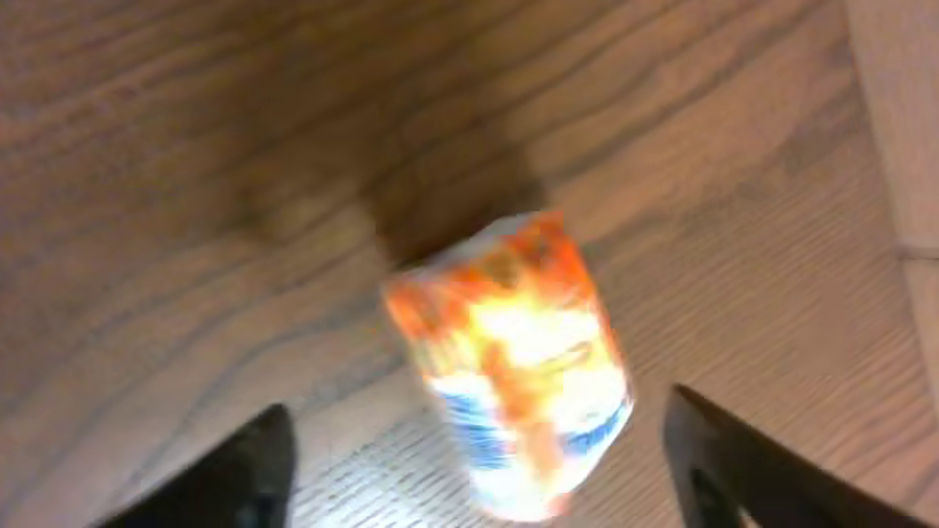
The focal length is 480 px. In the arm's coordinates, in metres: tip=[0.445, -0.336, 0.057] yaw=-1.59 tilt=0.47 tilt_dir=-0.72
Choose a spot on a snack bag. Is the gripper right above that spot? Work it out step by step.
Snack bag: at (496, 310)
Spot straight below the gripper: (403, 353)
Gap right in the picture ≈ 0.018 m
Gap up in the picture ≈ 0.020 m
Picture right, in the arm's axes = (cos(yaw), sin(yaw)) = (cos(-1.59), sin(-1.59)) = (-0.019, -1.000)
Picture up, in the arm's axes = (-sin(yaw), cos(yaw)) = (1.000, -0.019)
Move = gap right × picture right + gap up × picture up = 0.018 × (-0.019, -1.000) + 0.020 × (1.000, -0.019) = (0.020, -0.018) m
Target = tip + move = (0.445, -0.336) + (0.020, -0.018) = (0.465, -0.354) m
Distance to move = √(0.020² + (-0.018)²) = 0.027 m
Lined up (within 0.02 m)? 0.027 ≥ 0.02, so no
